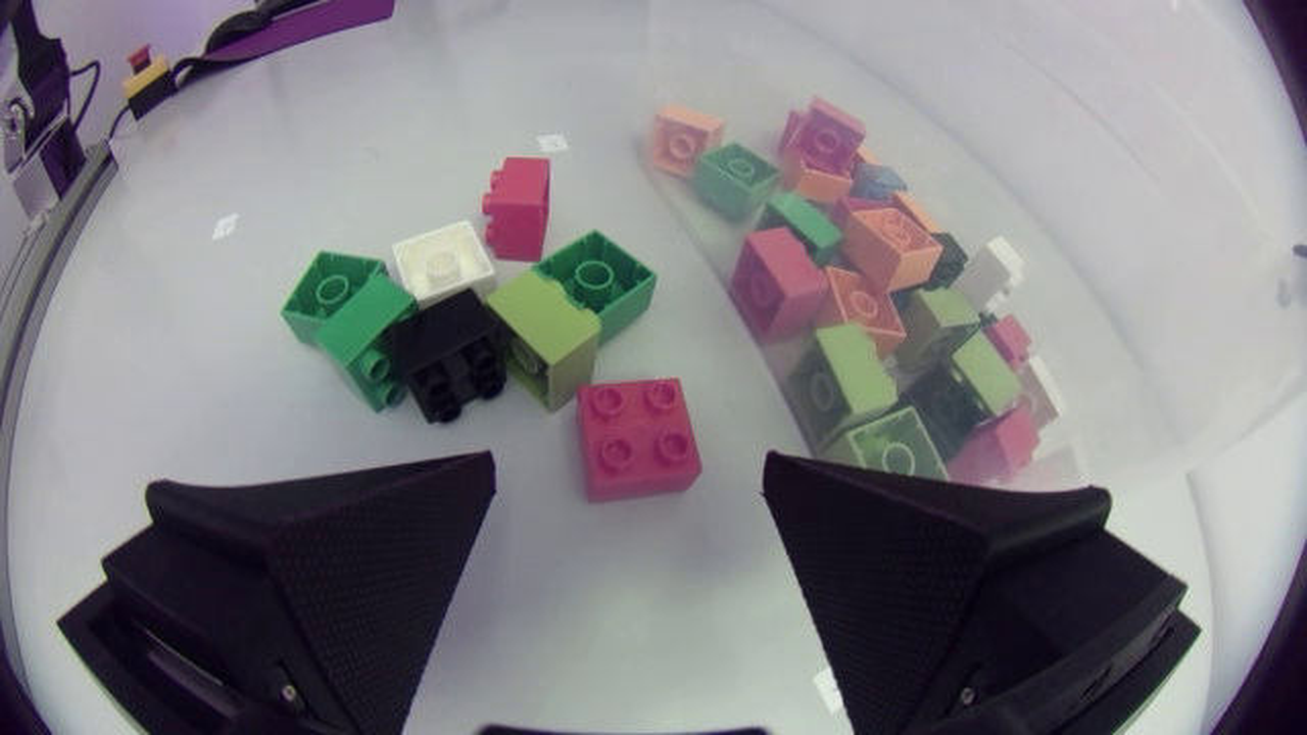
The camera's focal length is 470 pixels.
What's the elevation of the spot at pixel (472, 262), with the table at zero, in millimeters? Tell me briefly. It's 20mm up.
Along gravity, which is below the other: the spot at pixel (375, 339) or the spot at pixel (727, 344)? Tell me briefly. It's the spot at pixel (727, 344).
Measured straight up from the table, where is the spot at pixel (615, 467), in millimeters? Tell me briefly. It's 23mm up.
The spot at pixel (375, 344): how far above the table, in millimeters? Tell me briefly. It's 29mm up.
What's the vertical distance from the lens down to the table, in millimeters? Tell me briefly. The camera is at 140mm.
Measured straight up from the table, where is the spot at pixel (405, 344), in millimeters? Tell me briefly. It's 31mm up.
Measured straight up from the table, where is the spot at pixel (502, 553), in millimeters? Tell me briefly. It's 0mm up.
